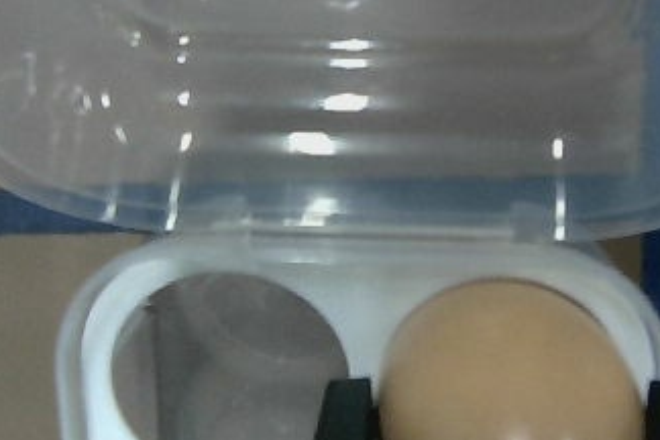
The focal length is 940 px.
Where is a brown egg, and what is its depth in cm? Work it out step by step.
Position in the image: (508, 394)
Edge pixels: (381, 431), (642, 431)
Size in the image = 642 − 381 = 261 px
Real size ≈ 3.8 cm
Distance = focal length × real size / size in the image = 940 × 3.8 / 261 = 13.7 cm
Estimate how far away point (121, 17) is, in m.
0.177
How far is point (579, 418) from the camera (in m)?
0.132
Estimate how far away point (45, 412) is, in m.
0.194
